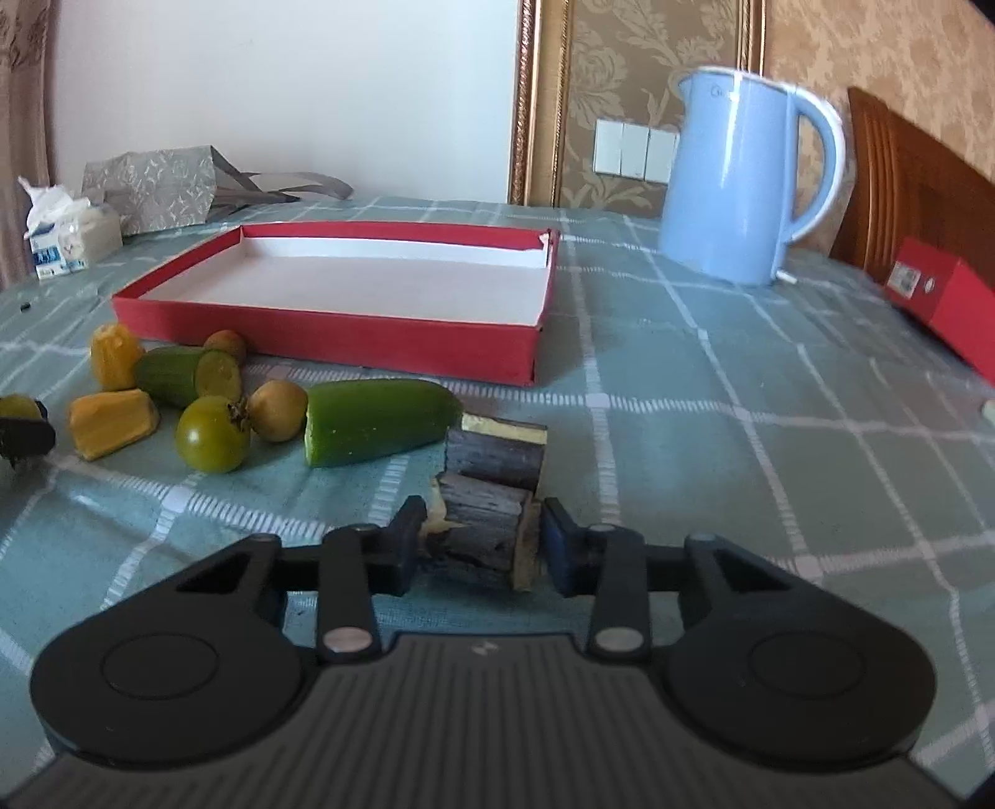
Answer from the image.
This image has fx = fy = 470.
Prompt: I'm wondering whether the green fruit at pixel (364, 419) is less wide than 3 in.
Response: Yes.

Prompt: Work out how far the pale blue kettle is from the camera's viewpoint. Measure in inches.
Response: 16.2 in.

